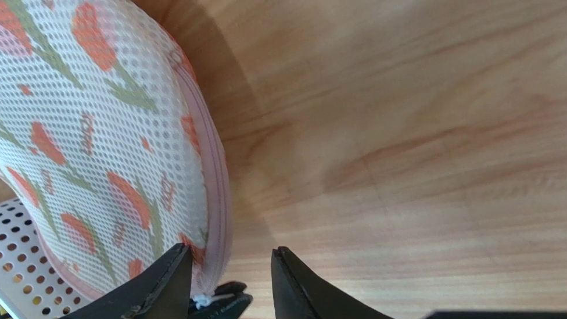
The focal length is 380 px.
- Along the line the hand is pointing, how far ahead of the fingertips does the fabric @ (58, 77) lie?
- 6.1cm
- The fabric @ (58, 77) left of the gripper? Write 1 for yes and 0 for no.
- 1
